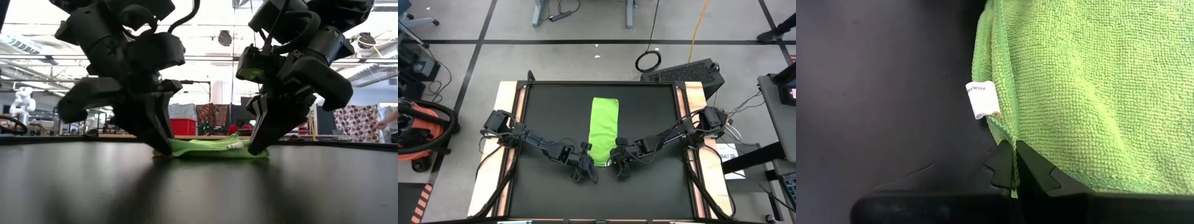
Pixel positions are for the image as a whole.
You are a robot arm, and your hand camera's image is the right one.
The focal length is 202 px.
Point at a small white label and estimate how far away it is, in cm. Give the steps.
Position in the image: (982, 99)
Edges: (980, 82), (985, 115)
Span in the image = sqrt((985 - 980)**2 + (115 - 82)**2) = 33 px
True span ~ 2.0 cm
Depth = focal length * true span / span in the image = 202 * 2.0 / 33 = 12.2 cm
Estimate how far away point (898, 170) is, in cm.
11.9
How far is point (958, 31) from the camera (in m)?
0.142
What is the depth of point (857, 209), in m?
0.035
